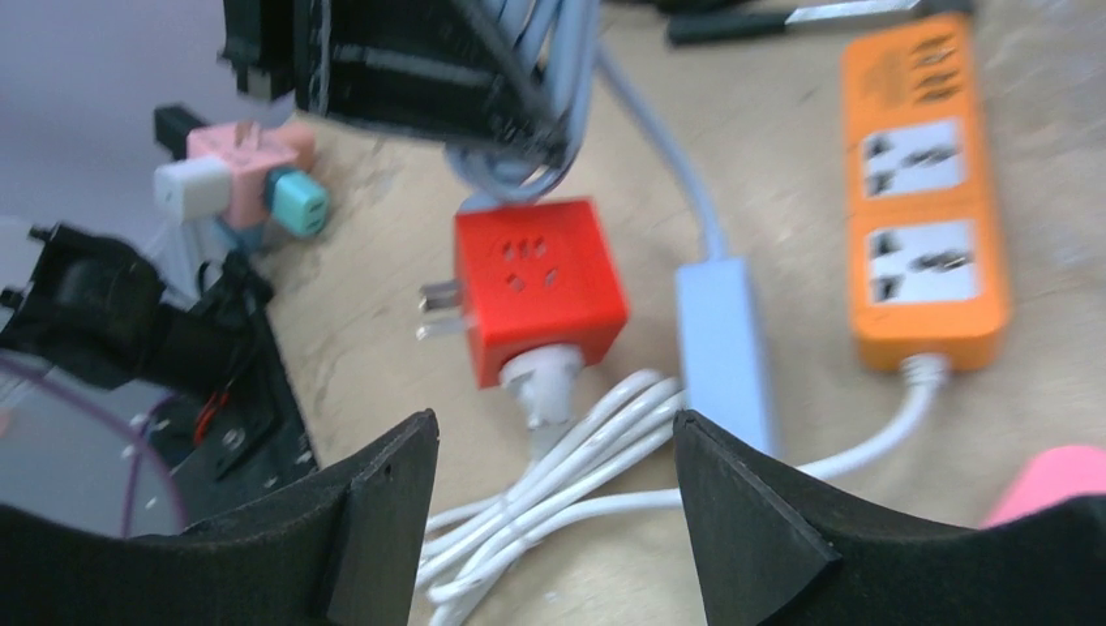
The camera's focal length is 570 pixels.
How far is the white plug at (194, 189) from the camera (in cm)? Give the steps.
True span ≈ 4.3 cm
Edge pixels: (187, 159), (200, 216)
Span in the image = √((200 - 187)² + (216 - 159)²) = 58 px
Depth = focal length × true span / span in the image = 570 × 4.3 / 58 = 42.3 cm
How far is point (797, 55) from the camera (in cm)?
32.0
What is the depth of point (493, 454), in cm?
31.4
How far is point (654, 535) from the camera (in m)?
0.255
